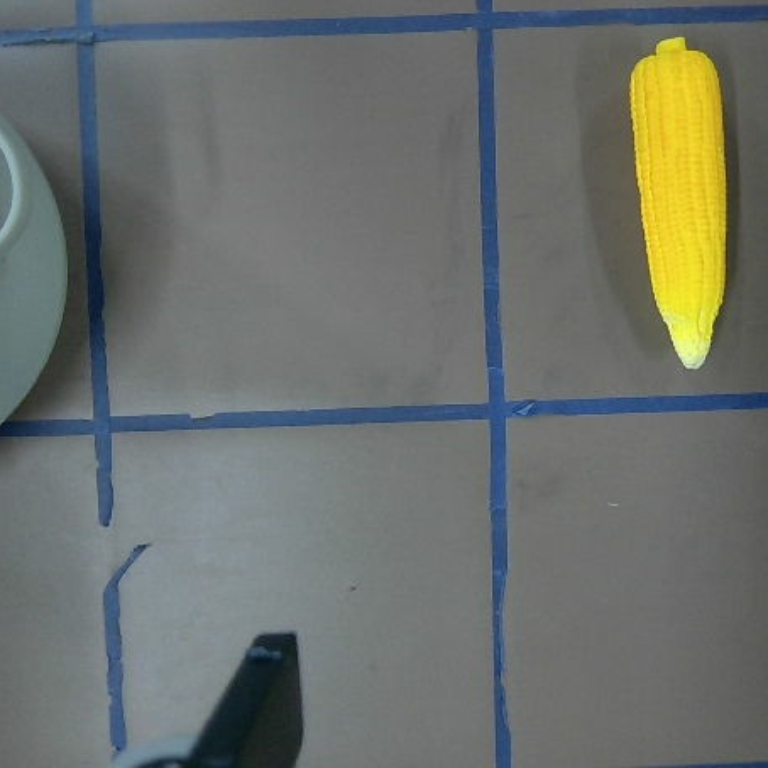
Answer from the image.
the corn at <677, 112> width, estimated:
2 in.
